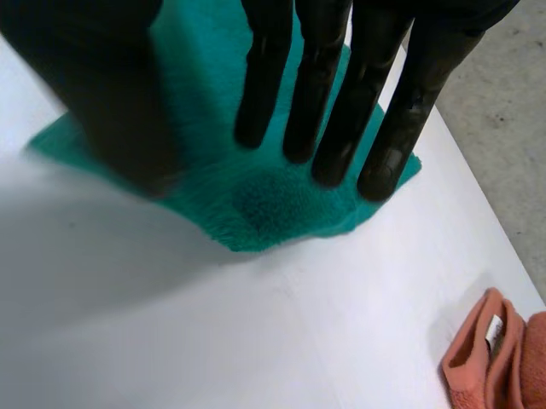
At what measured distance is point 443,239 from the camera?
0.374 metres

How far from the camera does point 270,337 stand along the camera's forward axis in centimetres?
17.5

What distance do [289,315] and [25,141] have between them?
152 millimetres

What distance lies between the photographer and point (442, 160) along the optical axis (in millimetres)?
502

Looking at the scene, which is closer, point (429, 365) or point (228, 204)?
point (228, 204)

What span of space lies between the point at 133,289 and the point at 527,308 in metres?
0.555

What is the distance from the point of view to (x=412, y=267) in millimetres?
301

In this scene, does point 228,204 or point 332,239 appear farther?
point 332,239

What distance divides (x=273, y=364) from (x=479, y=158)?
58.5 centimetres

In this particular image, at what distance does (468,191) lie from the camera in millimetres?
532

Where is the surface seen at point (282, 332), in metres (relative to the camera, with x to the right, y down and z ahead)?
(0.007, 0.071, 0.181)

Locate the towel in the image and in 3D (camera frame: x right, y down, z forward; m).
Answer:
(274, 200), at (0.003, -0.001, 0.220)

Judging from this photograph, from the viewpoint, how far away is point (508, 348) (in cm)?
30.3

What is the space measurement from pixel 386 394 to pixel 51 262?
203mm

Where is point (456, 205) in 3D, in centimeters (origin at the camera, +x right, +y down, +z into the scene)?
(25.6, 0.6, 45.8)

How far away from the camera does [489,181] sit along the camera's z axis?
1.926 feet

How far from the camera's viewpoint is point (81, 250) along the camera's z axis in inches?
5.30

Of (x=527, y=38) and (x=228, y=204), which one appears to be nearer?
(x=228, y=204)
